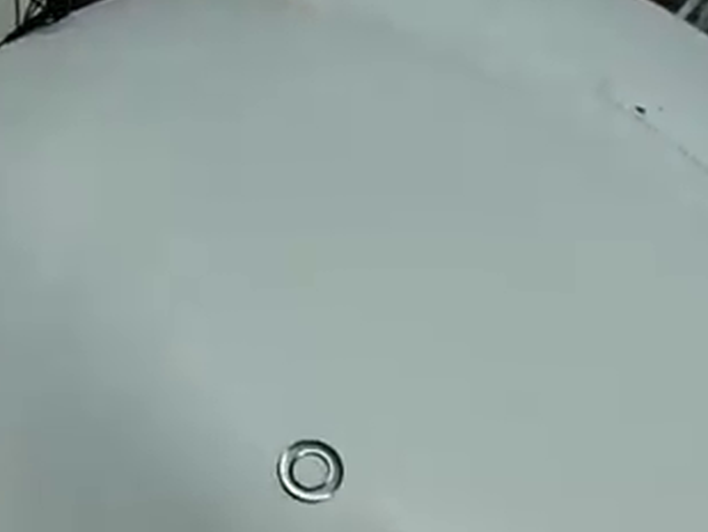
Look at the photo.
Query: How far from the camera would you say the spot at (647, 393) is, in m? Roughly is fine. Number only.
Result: 0.16
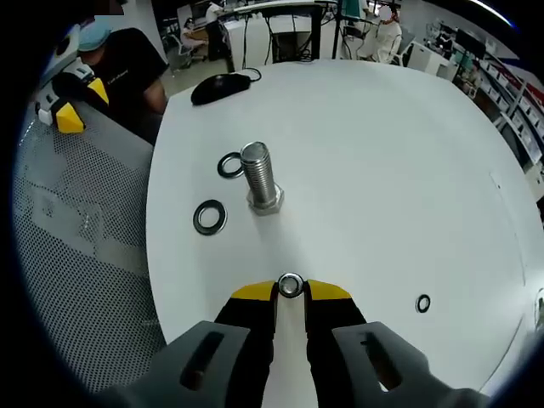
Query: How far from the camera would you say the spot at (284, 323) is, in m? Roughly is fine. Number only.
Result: 0.12
